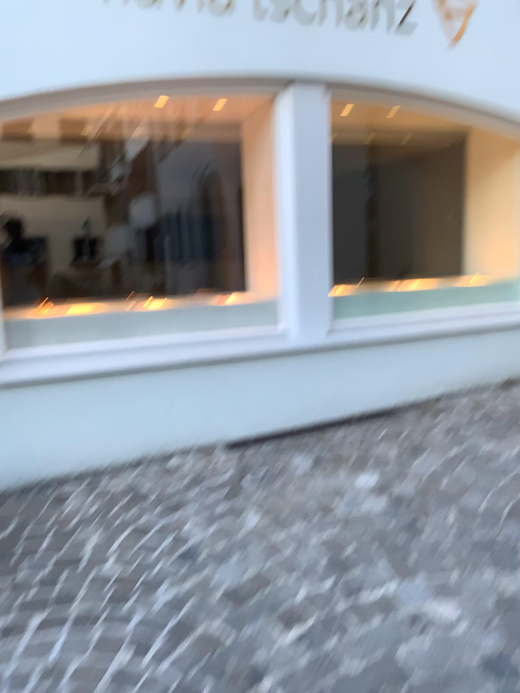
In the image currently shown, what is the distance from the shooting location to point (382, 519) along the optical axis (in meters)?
2.17

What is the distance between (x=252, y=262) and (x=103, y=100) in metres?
1.18

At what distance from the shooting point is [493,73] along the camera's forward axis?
3.35 metres

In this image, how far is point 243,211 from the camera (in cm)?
332

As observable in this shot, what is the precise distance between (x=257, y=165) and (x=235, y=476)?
174 centimetres

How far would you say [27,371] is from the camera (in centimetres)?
271

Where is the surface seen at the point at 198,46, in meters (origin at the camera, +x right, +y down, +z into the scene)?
(-0.29, -1.38, 2.72)

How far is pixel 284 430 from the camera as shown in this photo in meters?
3.19

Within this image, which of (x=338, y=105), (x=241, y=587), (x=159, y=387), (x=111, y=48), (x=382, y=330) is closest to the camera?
(x=241, y=587)

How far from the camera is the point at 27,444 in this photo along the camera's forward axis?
2703mm

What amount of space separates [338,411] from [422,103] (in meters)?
1.84

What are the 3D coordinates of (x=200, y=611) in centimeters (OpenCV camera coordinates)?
(-18, 84, 178)

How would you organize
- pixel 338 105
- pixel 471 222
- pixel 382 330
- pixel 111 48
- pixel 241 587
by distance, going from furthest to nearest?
pixel 471 222 → pixel 382 330 → pixel 338 105 → pixel 111 48 → pixel 241 587

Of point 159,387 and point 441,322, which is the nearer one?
point 159,387

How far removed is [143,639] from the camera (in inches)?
68.0

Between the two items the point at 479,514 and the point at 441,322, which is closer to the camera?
the point at 479,514

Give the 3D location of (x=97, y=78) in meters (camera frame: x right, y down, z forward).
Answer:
(-0.73, -1.18, 2.62)

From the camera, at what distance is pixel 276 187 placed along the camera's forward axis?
3191mm

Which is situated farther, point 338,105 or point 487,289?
point 487,289

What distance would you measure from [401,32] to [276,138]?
2.78 ft

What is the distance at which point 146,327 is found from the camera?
293cm

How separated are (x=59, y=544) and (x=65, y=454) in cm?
58

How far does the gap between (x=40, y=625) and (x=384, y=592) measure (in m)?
1.08
